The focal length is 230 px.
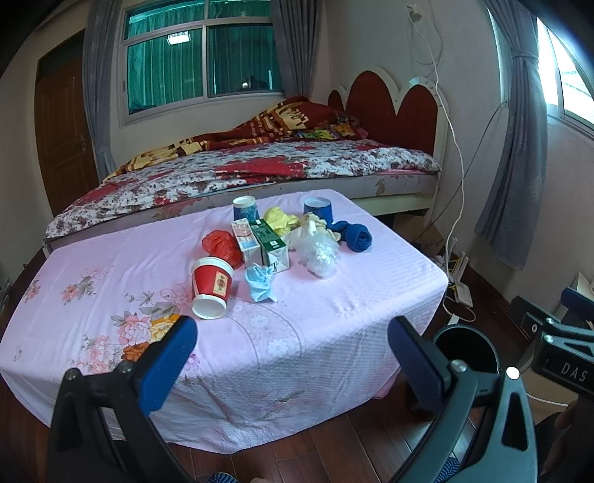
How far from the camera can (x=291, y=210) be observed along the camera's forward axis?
0.638 metres

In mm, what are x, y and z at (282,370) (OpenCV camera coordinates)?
(-13, 176, 305)

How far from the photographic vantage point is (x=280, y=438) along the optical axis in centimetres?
47.9

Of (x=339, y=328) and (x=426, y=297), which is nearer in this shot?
(x=339, y=328)

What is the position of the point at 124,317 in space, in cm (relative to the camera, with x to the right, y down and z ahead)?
(-30.0, 11.6, 31.5)

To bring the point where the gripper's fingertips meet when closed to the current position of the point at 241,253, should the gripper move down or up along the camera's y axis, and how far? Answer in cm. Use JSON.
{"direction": "up", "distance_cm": 3.4}

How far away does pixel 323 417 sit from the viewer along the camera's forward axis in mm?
475

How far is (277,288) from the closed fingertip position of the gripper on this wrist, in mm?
257

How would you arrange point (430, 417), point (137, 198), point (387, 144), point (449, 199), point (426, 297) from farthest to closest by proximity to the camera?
point (387, 144), point (449, 199), point (137, 198), point (430, 417), point (426, 297)

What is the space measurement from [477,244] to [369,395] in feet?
3.140

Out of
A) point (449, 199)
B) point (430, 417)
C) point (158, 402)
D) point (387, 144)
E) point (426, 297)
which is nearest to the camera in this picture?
point (158, 402)

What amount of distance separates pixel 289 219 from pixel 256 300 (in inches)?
8.70

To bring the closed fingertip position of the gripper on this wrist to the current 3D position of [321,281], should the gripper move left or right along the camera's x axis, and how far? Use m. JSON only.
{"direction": "right", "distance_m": 0.054}

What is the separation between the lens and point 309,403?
0.405 metres

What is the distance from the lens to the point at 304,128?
1436 mm

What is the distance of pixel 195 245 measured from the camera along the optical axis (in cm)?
51.1

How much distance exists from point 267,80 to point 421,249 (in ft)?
6.932

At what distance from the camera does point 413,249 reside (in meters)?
0.455

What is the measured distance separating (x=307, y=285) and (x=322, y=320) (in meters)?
0.082

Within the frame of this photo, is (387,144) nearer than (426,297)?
No

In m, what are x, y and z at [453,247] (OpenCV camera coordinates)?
(0.910, -0.030, 1.031)

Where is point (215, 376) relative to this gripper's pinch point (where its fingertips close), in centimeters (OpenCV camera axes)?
(-10.4, 13.6, 13.7)

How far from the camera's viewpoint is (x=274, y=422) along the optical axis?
42.4 cm

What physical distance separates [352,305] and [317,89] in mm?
2303

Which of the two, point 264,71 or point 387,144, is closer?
point 387,144

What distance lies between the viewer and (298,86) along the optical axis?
5.780ft

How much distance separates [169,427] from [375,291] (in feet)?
1.640
